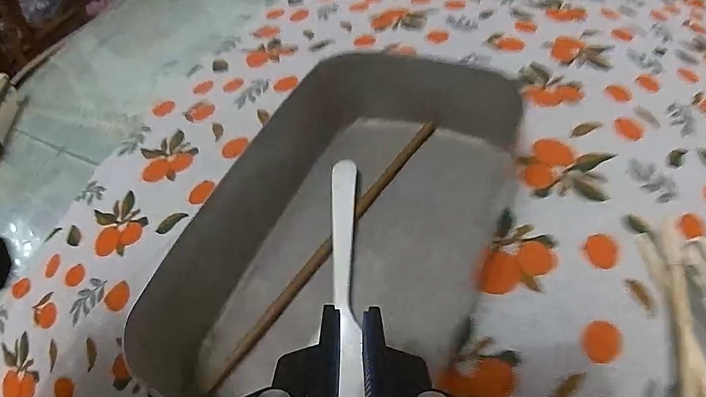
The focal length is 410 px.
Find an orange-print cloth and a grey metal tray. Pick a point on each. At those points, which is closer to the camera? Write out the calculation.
Orange-print cloth: pixel (672, 98), depth ≈ 23.2 cm
Grey metal tray: pixel (360, 106), depth ≈ 25.9 cm
Compare the depths: 23.2 < 25.9
Answer: orange-print cloth
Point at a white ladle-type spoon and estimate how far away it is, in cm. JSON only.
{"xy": [345, 173], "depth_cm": 23.4}
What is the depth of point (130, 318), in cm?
15.2
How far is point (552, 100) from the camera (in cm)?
25.1
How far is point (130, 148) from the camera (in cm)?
32.0
